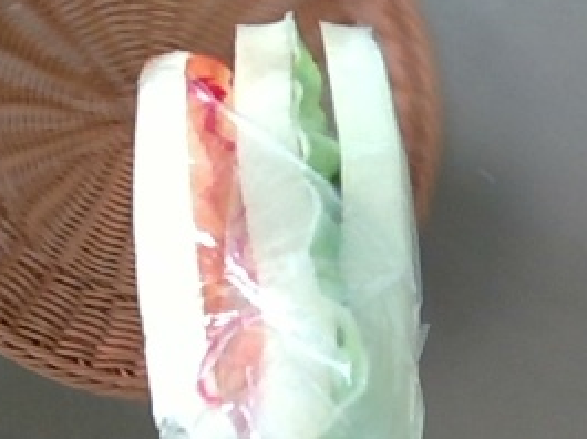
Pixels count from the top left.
For this image, determine the depth of point (475, 129).
A) 24.6 cm
B) 13.3 cm
C) 45.6 cm
D) 84.5 cm
C
distance camera the sandwich located at (280, 324)
A) 12.8 cm
B) 6.7 cm
C) 3.5 cm
D) 1.8 cm
A
Find the distance between point (63, 116) and the camera.
A) 47.6 cm
B) 33.1 cm
A
Can you tell how far the basket located at (5, 100) is from the camera?
A) 100.2 cm
B) 11.0 cm
C) 48.0 cm
D) 23.0 cm
C
